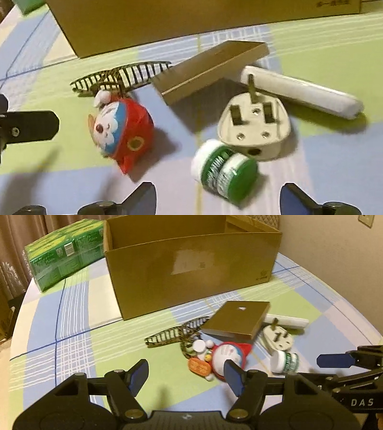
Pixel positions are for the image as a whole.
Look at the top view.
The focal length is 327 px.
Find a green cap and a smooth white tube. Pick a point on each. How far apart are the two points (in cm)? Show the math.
Green cap: pixel (225, 170), depth ~ 19.1 cm
Smooth white tube: pixel (301, 92), depth ~ 21.7 cm
Difference across the image ~ 7.1 cm
Depth difference = 21.7 - 19.1 = 2.6 cm
Total distance = sqrt(difference across the image**2 + depth difference**2) = sqrt(7.1**2 + 2.6**2) = 7.6 cm
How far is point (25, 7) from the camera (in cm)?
51.5
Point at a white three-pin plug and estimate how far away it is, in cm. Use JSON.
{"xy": [255, 126], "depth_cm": 22.0}
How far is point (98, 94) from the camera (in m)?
0.252
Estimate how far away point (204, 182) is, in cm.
20.1
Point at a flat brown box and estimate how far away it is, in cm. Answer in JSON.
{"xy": [212, 74], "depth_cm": 23.1}
